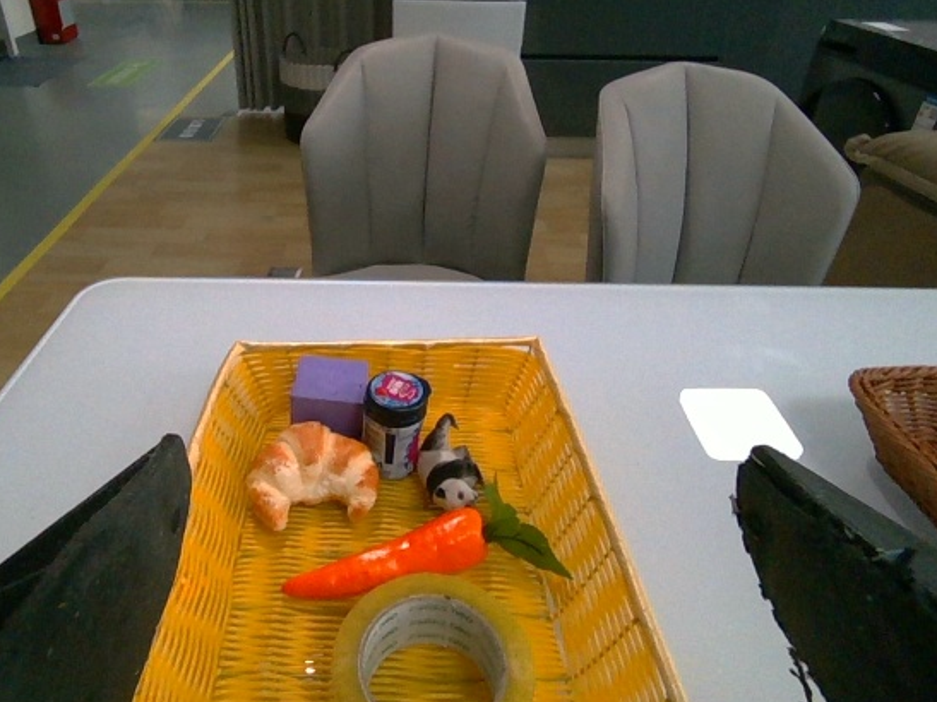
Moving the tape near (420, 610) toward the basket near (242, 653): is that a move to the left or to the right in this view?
left
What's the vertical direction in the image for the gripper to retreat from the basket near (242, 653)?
up
